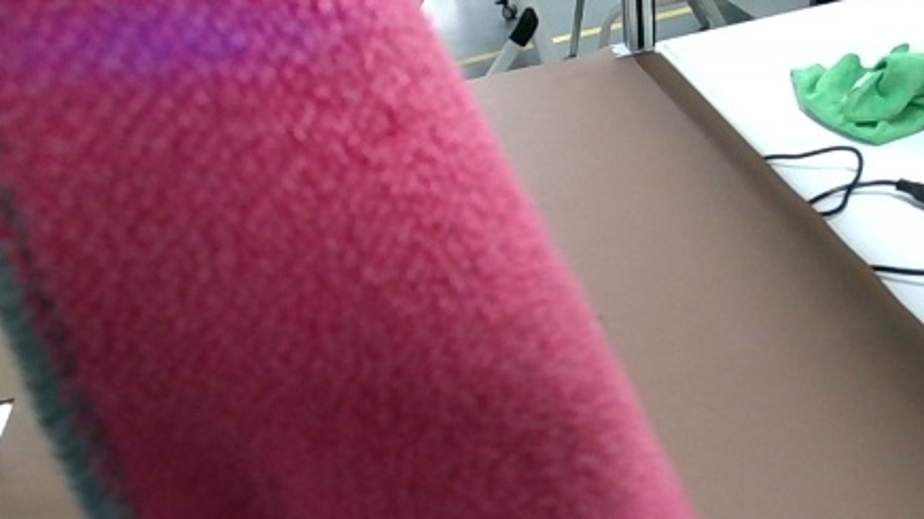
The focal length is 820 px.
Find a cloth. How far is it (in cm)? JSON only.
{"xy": [374, 479], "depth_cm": 11.6}
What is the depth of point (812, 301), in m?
0.794
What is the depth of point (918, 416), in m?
0.665
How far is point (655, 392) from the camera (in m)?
0.740
